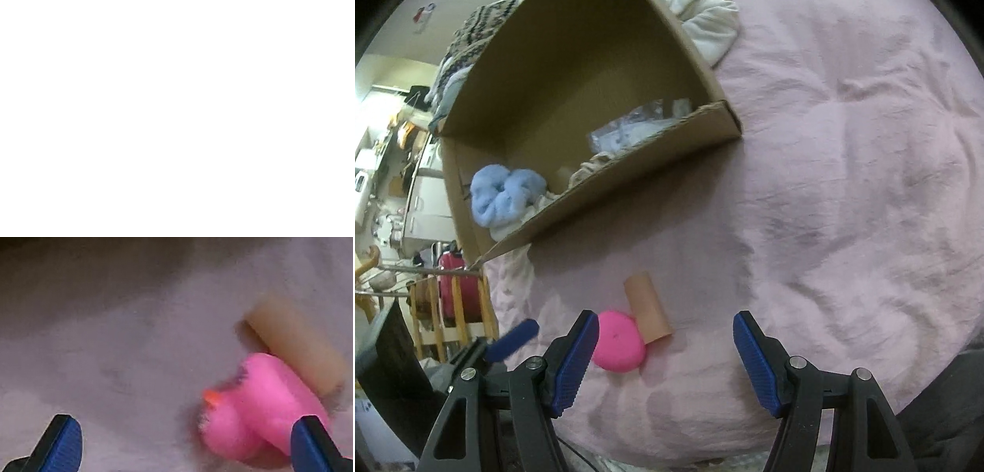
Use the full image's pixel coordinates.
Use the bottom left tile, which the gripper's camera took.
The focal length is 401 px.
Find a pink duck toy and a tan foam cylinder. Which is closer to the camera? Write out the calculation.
Pink duck toy: pixel (252, 413), depth: about 13.6 cm
Tan foam cylinder: pixel (294, 339), depth: about 16.8 cm
Compare the depths: 13.6 < 16.8
Closer to the camera: pink duck toy
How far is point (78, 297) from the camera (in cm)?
17.3
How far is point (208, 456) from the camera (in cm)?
15.9
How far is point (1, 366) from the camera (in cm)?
15.9
